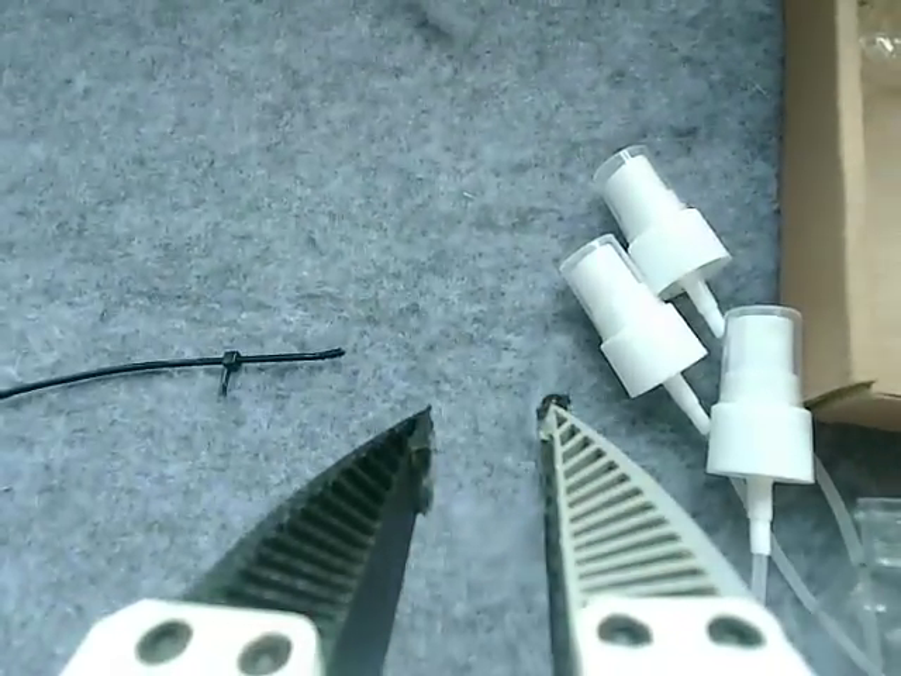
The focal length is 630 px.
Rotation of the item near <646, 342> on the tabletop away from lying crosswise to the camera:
61 degrees
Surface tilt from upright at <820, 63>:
3 degrees
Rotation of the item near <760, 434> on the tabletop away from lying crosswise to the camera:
81 degrees
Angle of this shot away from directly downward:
17 degrees
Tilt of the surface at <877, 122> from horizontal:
2 degrees
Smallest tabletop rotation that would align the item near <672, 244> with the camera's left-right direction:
67 degrees
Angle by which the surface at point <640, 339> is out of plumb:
87 degrees
